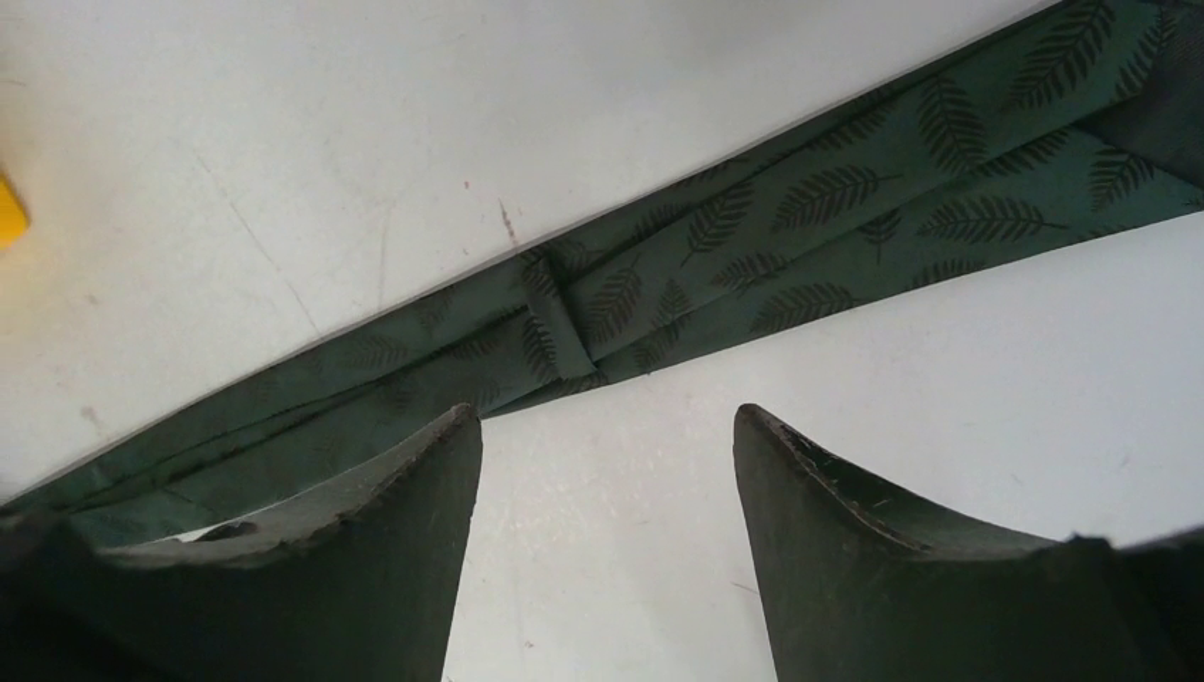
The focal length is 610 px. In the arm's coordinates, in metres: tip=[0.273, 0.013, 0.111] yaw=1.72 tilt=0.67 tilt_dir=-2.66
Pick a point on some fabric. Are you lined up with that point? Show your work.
Fabric: at (946, 178)
Where the gripper would land, going straight down: (671, 322)
Error right in the picture: about 0.094 m
Error up in the picture: about 0.056 m
Picture right, in the arm's axes = (cos(yaw), sin(yaw)) = (cos(1.72), sin(1.72)) = (-0.149, 0.989)
Picture up, in the arm's axes = (-sin(yaw), cos(yaw)) = (-0.989, -0.149)
Move = error right * picture right + error up * picture up = 0.094 * (-0.149, 0.989) + 0.056 * (-0.989, -0.149) = (-0.069, 0.085) m
Target = tip + move = (0.273, 0.013) + (-0.069, 0.085) = (0.204, 0.098) m
Distance to move = sqrt((-0.069)^2 + 0.085^2) = 0.109 m
Lined up (within 0.02 m)? 0.109 >= 0.02, so no
